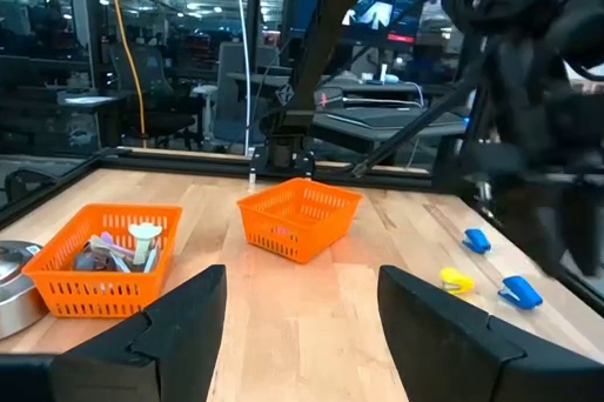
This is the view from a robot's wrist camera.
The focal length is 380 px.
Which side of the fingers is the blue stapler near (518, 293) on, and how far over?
26.9 cm to the right, roughly.
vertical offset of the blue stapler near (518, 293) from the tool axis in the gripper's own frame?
For the arm to point straight at the blue stapler near (518, 293), its up/down shift in the end effector's frame is 16.8 cm down.
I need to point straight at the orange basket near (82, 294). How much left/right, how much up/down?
The offset is 17.1 cm to the left and 12.2 cm down.
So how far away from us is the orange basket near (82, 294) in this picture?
I'd say 33.1 cm.
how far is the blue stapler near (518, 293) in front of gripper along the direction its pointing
About 26.7 cm along the axis.
